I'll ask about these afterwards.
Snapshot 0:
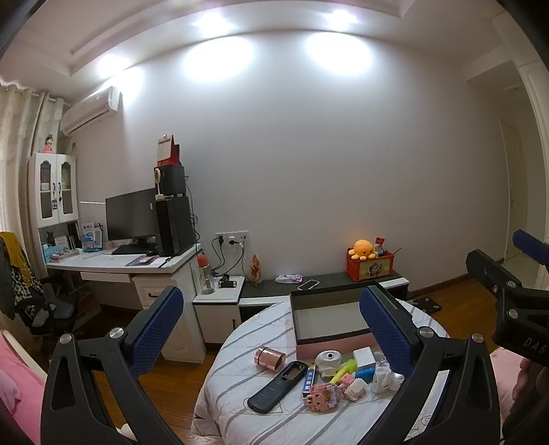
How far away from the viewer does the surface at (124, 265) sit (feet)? 3.5 ft
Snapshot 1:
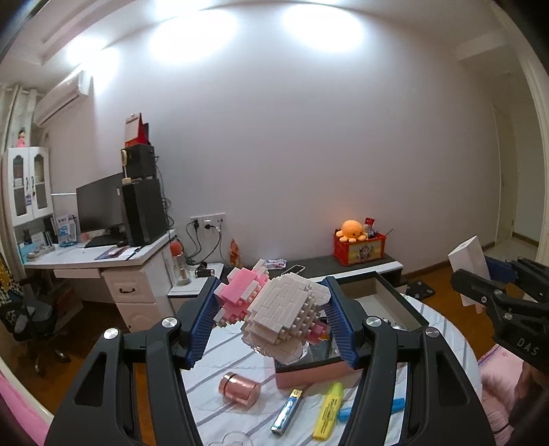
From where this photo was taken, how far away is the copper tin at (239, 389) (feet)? 0.8 ft
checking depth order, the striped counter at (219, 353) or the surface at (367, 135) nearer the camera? The striped counter at (219, 353)
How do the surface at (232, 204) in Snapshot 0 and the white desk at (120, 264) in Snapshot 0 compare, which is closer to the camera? The white desk at (120, 264) in Snapshot 0
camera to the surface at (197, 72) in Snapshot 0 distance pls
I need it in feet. 4.5 ft
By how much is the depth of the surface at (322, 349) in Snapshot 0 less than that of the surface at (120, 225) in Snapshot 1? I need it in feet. 2.6 ft
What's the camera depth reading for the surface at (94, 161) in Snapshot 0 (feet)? 4.8 ft
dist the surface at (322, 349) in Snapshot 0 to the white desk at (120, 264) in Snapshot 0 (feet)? 4.2 ft
